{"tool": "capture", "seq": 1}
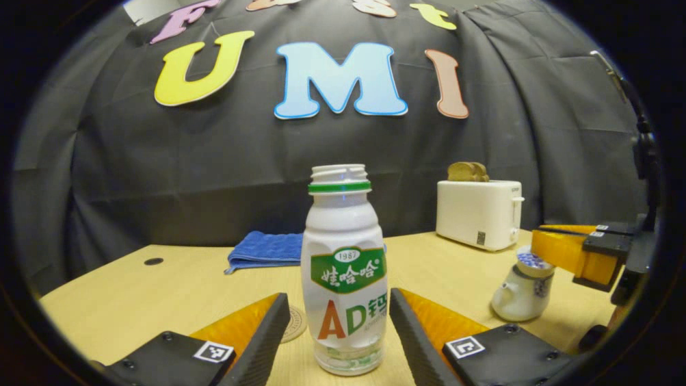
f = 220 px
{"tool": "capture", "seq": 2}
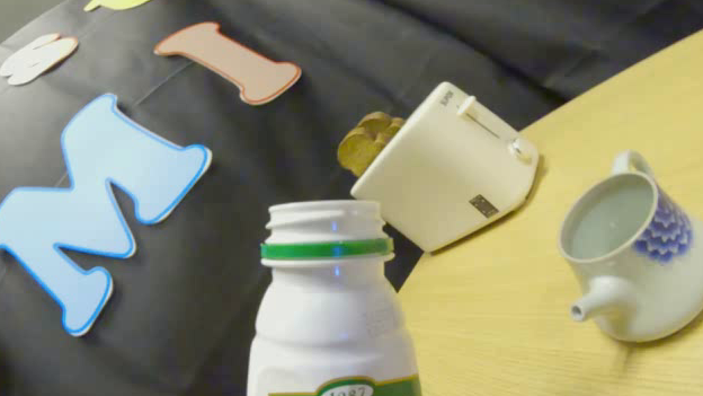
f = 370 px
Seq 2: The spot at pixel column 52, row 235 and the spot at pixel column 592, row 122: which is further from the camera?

spot at pixel column 52, row 235

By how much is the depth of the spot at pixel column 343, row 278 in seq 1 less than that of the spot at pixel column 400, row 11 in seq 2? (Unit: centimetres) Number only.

57.3

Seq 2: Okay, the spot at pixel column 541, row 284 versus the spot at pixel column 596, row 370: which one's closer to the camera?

spot at pixel column 596, row 370

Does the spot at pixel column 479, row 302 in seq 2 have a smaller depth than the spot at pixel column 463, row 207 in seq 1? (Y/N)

Y

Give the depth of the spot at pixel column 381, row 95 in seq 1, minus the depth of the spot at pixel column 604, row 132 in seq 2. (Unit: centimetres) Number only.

24.1

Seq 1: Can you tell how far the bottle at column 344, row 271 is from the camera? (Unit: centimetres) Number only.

11.2

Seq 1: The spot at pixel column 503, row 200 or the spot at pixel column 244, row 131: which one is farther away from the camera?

spot at pixel column 244, row 131

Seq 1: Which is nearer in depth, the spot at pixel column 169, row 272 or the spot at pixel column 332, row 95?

spot at pixel column 169, row 272

